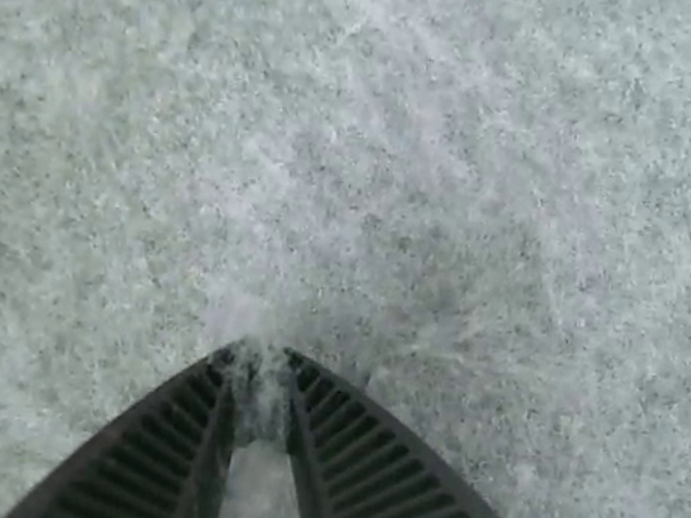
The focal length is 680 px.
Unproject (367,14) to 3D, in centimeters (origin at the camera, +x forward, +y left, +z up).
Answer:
(20.3, -0.6, 7.3)

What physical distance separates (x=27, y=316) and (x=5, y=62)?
0.203 feet

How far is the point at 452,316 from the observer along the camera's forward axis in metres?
0.185

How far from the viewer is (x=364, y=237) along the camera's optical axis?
182 mm

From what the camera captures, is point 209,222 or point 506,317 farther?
point 506,317

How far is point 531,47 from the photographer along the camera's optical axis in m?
0.224

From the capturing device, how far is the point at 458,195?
0.647ft

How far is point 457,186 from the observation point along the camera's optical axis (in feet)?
0.649

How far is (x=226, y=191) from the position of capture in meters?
0.171

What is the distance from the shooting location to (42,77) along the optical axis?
6.32 inches

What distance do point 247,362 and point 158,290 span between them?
31 millimetres

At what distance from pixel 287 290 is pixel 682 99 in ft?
0.545

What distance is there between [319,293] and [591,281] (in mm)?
87

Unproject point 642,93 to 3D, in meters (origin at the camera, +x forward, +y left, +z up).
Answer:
(0.238, -0.102, 0.057)

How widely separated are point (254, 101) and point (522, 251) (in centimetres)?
8.8

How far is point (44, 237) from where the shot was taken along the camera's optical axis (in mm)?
151

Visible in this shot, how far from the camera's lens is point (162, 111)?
17.0 centimetres

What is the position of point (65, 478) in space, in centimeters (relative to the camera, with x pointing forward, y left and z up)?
(8.9, 3.7, -2.9)

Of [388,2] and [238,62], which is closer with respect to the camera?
[238,62]

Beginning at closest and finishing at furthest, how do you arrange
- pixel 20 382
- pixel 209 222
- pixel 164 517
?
pixel 164 517 → pixel 20 382 → pixel 209 222

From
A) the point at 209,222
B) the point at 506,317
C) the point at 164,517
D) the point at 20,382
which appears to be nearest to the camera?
the point at 164,517

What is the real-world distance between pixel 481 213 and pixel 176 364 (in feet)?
0.319

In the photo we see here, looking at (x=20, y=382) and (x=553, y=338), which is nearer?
(x=20, y=382)
